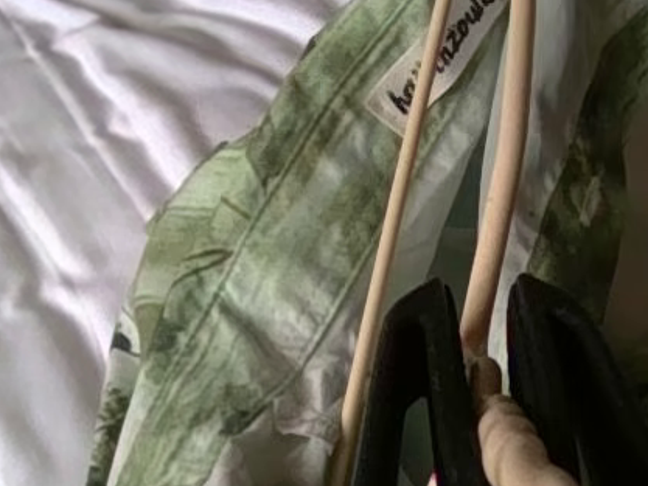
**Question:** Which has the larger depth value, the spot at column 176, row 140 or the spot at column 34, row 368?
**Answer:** The spot at column 176, row 140.

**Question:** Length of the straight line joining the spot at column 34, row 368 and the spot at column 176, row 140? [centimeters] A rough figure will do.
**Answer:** It comes to 12cm.

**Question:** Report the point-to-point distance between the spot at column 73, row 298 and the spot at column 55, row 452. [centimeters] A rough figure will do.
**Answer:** That's roughly 7cm.

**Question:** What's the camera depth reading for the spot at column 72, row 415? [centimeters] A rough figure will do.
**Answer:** 37cm from the camera.

